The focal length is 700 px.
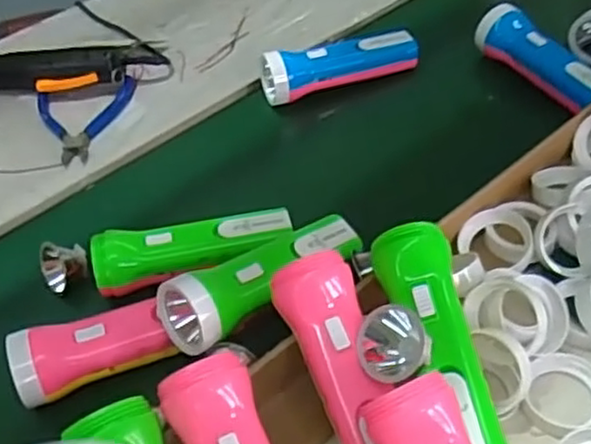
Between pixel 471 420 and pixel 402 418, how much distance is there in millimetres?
49

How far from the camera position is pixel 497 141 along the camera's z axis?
0.676m

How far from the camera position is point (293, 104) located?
29.25 inches

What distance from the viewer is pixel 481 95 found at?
0.723 metres

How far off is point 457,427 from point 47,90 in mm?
602

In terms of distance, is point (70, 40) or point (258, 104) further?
point (70, 40)

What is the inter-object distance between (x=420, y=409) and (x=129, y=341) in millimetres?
225

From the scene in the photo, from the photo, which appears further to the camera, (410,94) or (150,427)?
(410,94)

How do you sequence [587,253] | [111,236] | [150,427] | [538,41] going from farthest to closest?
1. [538,41]
2. [111,236]
3. [587,253]
4. [150,427]

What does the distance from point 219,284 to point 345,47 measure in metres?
0.359

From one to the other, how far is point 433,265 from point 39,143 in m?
0.460

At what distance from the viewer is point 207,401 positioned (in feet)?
1.273

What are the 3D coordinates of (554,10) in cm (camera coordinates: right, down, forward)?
(41.5, -34.0, 112.4)

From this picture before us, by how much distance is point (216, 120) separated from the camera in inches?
28.63

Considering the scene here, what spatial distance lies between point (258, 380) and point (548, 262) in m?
0.228

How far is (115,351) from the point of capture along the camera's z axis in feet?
1.616

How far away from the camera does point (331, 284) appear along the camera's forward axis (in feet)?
1.426

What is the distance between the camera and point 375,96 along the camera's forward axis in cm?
74.8

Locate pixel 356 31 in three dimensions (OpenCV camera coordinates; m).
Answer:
(0.070, -0.219, 0.808)

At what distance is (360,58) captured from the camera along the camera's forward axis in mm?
729

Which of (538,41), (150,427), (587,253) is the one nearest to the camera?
(150,427)

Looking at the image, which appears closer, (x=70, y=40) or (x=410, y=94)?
(x=410, y=94)

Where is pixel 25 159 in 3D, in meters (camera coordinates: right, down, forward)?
(-0.269, -0.062, 0.704)
